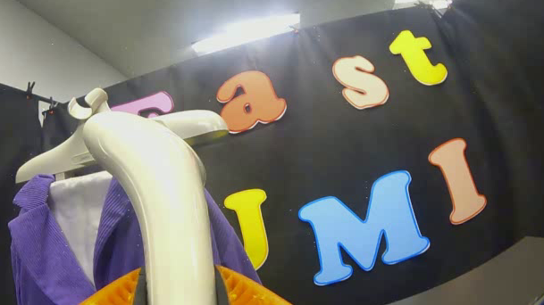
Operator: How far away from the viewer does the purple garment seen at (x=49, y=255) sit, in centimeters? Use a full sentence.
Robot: Measured from the camera, the purple garment seen at (x=49, y=255) is 25.9 centimeters away.
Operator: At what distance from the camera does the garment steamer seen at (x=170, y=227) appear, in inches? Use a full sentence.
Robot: From where the picture was taken, the garment steamer seen at (x=170, y=227) is about 4.4 inches away.
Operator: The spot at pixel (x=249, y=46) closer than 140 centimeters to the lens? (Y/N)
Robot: Y
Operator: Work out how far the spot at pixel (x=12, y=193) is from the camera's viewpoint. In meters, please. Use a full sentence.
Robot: The spot at pixel (x=12, y=193) appears at a camera distance of 0.708 meters.
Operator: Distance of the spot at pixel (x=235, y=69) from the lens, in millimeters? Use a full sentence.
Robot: Seen from the camera, the spot at pixel (x=235, y=69) lies at a depth of 1050 millimeters.
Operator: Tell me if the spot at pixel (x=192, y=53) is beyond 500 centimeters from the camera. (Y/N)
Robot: N
